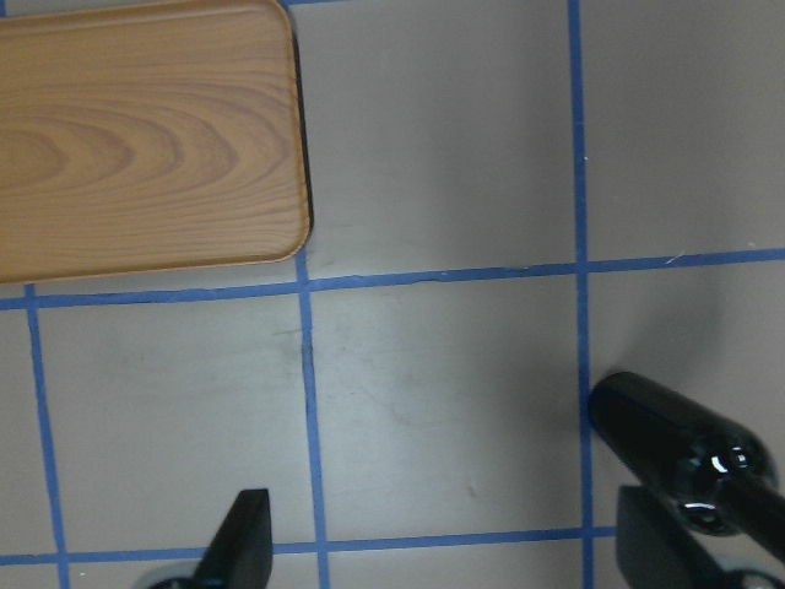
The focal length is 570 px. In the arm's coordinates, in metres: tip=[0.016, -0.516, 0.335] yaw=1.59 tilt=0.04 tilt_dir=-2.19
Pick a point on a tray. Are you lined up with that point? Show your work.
Tray: pixel (153, 153)
Spot straight below the gripper: (421, 329)
Gap right in the picture ≈ -0.228 m
Gap up in the picture ≈ 0.154 m
Picture right, in the arm's axes = (cos(yaw), sin(yaw)) = (cos(1.59), sin(1.59)) = (-0.019, 1.000)
Picture up, in the arm's axes = (-sin(yaw), cos(yaw)) = (-1.000, -0.019)
Move = gap right * picture right + gap up * picture up = -0.228 * (-0.019, 1.000) + 0.154 * (-1.000, -0.019) = (-0.150, -0.231) m
Target = tip + move = (0.016, -0.516) + (-0.150, -0.231) = (-0.134, -0.747) m
Length of the move = sqrt((-0.150)^2 + (-0.231)^2) = 0.275 m
Lined up (within 0.02 m)? 0.275 >= 0.02, so no
